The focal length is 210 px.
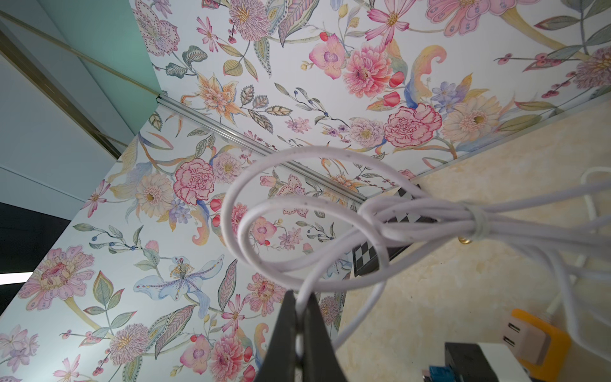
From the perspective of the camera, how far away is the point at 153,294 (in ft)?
2.202

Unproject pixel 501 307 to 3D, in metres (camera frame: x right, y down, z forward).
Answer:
(0.347, 0.198, 0.364)

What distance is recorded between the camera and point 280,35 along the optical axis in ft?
1.578

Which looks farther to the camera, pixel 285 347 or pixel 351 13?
pixel 351 13

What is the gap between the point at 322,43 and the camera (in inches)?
18.28

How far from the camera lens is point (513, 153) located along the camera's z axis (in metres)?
0.446

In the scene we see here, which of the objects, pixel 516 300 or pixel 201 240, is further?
pixel 201 240

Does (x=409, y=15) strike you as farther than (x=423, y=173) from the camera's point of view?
No

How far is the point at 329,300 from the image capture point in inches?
32.89

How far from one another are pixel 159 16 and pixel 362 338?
100.2 cm

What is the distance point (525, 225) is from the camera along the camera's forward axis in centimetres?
8.5

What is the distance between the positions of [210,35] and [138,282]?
2.320 ft

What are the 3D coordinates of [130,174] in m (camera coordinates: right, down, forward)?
(-0.587, -0.029, 0.744)

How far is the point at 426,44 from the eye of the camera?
401 millimetres

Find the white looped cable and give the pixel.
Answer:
(430, 216)

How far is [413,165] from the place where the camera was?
68.6 centimetres

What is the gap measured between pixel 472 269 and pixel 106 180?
3.448ft

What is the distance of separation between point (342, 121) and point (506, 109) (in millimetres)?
359
